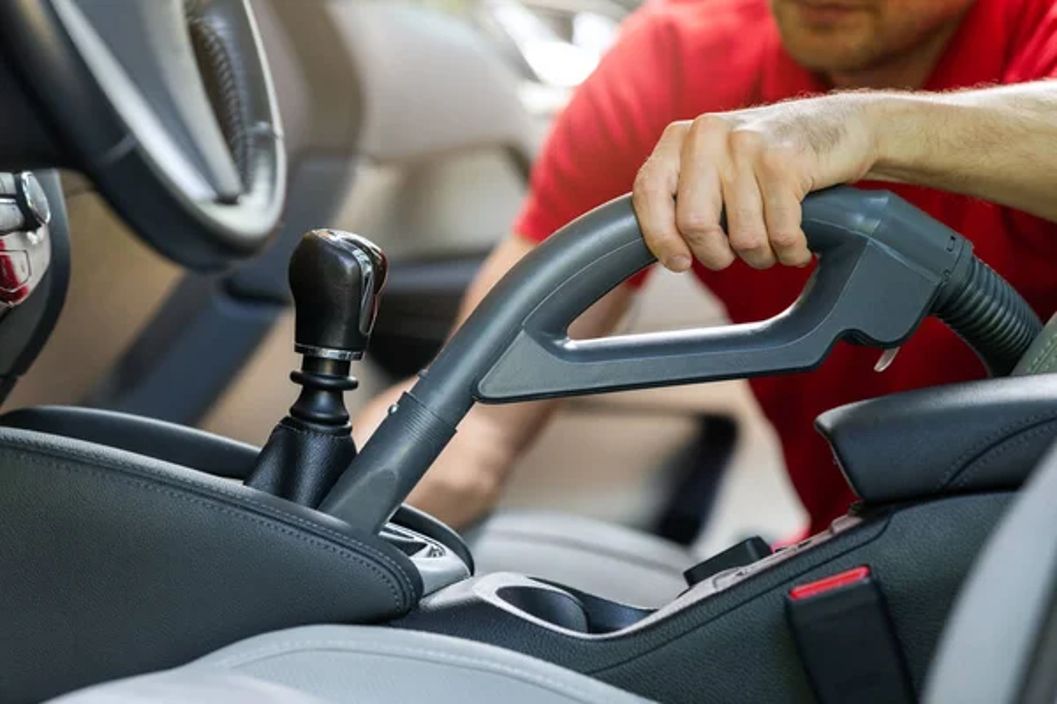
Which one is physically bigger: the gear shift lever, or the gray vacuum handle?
the gray vacuum handle
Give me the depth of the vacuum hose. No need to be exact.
~1.4 m
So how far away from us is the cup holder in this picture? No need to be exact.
~1.4 m
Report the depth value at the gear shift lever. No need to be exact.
~1.3 m
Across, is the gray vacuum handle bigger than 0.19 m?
no
